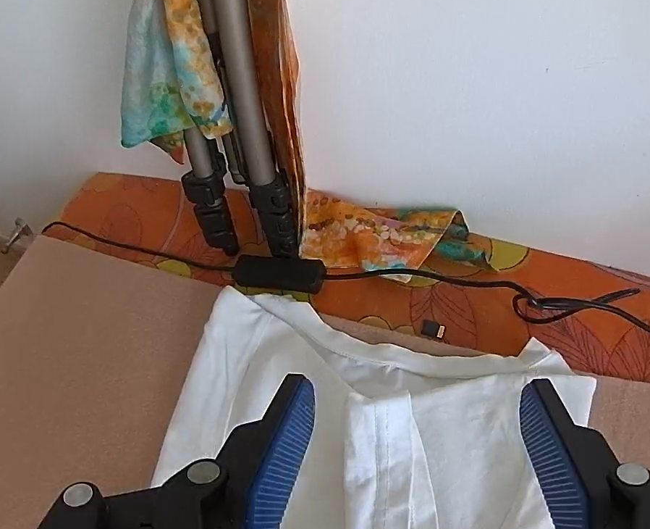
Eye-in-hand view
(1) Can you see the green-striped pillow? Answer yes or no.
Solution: No
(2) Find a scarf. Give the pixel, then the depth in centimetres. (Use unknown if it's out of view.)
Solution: (x=203, y=57), 20.6cm
